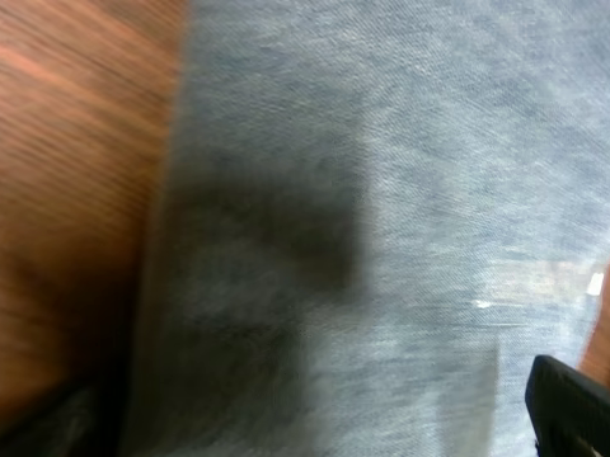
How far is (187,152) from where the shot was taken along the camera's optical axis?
0.339 ft

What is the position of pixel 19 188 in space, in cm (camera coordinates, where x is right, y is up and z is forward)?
(-6.0, 0.8, 9.0)

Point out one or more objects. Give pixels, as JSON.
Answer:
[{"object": "fabric", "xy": [408, 217]}]

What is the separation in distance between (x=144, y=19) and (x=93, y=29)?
0.037 feet

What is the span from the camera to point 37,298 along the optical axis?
0.310 feet

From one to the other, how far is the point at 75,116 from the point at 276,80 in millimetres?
47

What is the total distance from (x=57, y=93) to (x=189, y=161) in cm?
3.0

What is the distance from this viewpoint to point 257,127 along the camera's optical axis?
108mm

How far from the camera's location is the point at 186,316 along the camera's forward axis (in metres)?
0.106

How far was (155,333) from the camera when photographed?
104mm

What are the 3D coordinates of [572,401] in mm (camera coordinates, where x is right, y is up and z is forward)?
(51, -33, 75)

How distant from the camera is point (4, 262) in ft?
0.297

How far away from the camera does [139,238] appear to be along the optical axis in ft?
0.340

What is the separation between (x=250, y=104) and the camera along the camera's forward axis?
10.6cm

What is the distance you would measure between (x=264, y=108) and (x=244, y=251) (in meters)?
0.038
